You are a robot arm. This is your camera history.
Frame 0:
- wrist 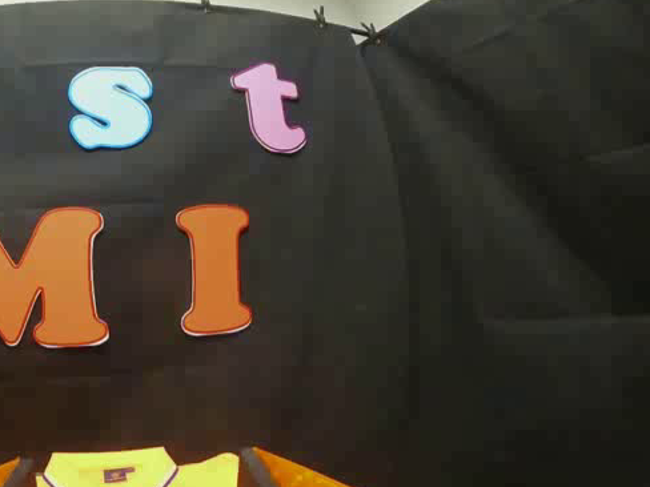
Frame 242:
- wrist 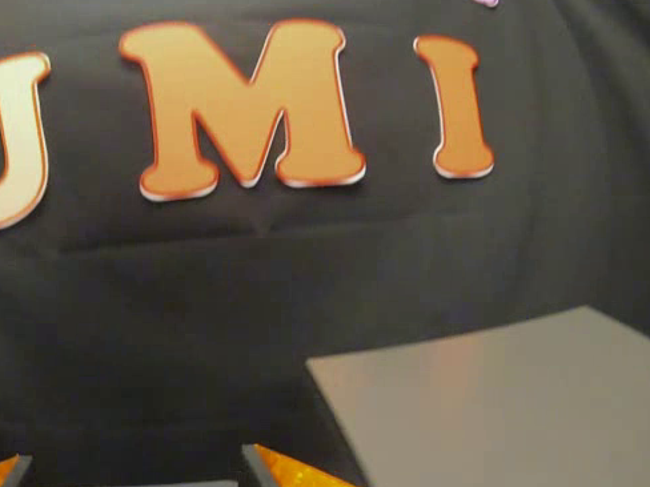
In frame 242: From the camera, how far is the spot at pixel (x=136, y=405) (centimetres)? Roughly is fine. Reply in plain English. The spot at pixel (x=136, y=405) is at a depth of 66 cm.
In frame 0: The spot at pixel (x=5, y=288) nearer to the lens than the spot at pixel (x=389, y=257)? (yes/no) Yes.
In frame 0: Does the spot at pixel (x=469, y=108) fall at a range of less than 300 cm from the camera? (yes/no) Yes.
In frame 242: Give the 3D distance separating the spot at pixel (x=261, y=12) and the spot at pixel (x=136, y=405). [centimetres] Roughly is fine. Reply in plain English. The vector from the spot at pixel (x=261, y=12) to the spot at pixel (x=136, y=405) has a length of 82 cm.
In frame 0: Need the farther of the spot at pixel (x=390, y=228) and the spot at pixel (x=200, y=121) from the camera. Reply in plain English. Between the spot at pixel (x=390, y=228) and the spot at pixel (x=200, y=121), the more distant from the lens is the spot at pixel (x=390, y=228).
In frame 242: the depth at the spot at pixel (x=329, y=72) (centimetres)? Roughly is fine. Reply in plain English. The distance from the camera to the spot at pixel (x=329, y=72) is 71 cm.
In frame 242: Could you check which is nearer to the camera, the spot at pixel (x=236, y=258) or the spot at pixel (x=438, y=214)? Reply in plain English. Of the spot at pixel (x=236, y=258) and the spot at pixel (x=438, y=214), nearest the camera position is the spot at pixel (x=236, y=258).
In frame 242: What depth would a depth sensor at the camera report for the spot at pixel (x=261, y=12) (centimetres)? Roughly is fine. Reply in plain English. The z-distance from the camera to the spot at pixel (x=261, y=12) is 66 cm.
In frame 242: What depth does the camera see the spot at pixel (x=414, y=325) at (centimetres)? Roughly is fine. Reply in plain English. The spot at pixel (x=414, y=325) has a depth from the camera of 83 cm.
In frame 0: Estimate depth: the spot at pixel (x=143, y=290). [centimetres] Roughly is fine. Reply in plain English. The spot at pixel (x=143, y=290) appears at a camera distance of 86 cm.
